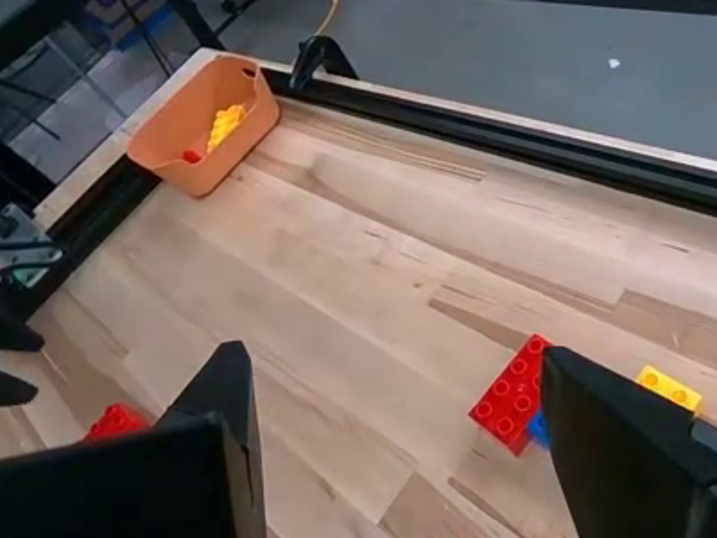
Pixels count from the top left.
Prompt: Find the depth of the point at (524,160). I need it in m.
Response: Roughly 0.450 meters.

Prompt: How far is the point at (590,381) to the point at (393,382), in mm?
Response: Looks like 314 millimeters.

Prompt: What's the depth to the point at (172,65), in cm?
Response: Somewhere near 304.6 centimeters.

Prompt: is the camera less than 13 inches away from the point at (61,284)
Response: no

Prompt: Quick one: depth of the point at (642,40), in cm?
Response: It's 172.1 centimeters away.

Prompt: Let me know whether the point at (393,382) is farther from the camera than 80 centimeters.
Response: no

